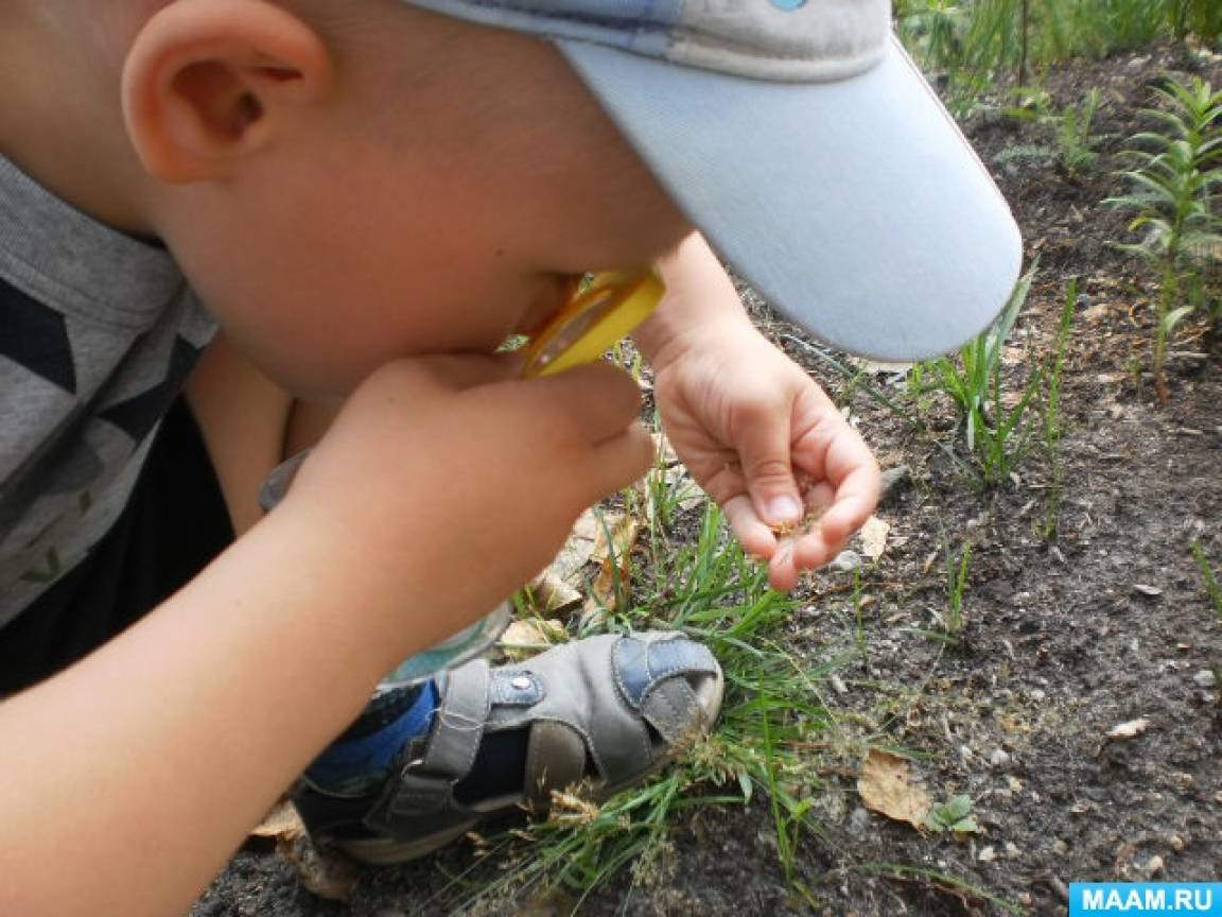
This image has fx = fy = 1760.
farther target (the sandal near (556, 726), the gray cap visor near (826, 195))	The sandal
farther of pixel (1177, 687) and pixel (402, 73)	Pixel (1177, 687)
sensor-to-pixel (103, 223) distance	19.9 inches
